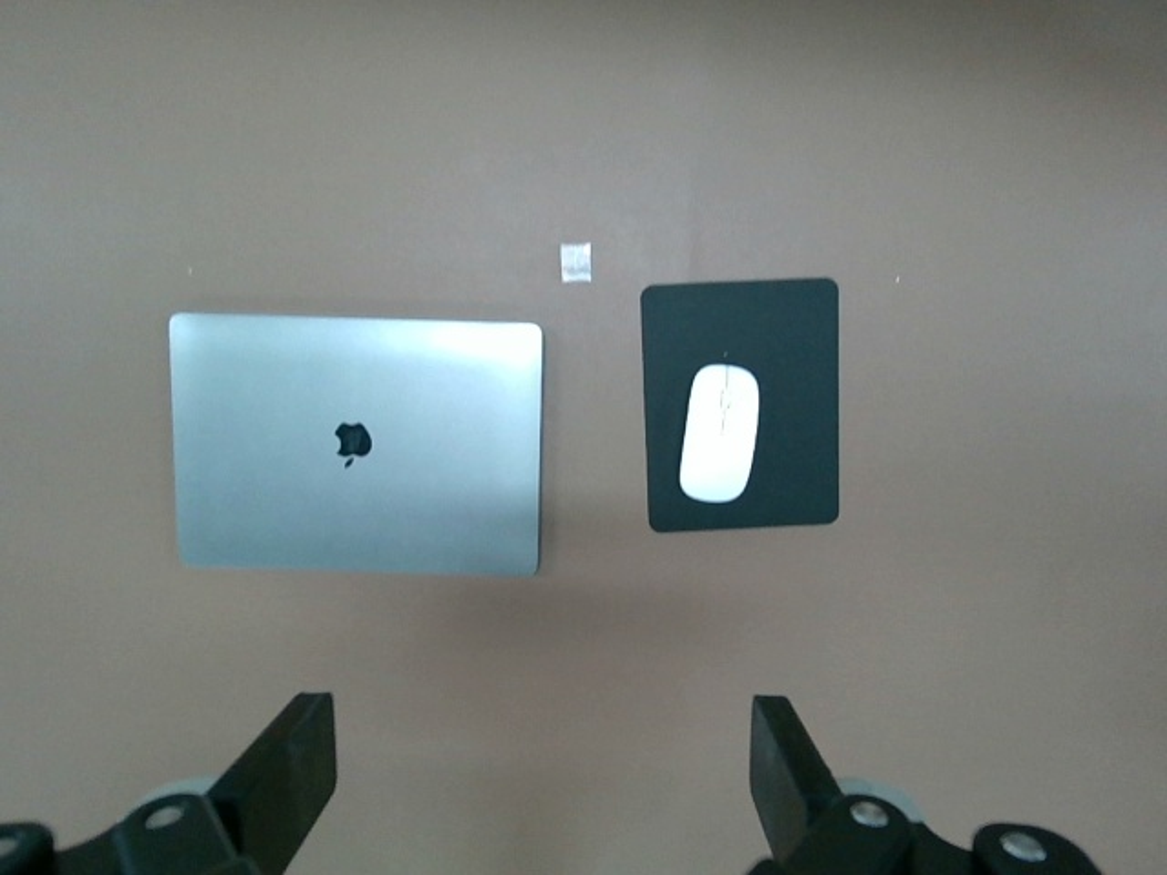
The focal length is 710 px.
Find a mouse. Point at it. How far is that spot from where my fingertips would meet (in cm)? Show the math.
Where the fingertips would meet: pixel (544, 712), depth ≈ 16.4 cm
Mouse: pixel (722, 392), depth ≈ 58.9 cm
Ahead = object depth - fingertip depth = 58.9 - 16.4 = 42.5 cm
Right of the fingertips ≈ 12.2 cm
Down from the fingertips ≈ -10.6 cm
Total distance = sqrt(ahead^2 + right^2 + down^2) = sqrt(42.5^2 + 12.2^2 + (-10.6)^2) = 45.5 cm
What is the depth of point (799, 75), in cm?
56.0
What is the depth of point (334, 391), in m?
0.578
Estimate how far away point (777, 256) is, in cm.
57.7
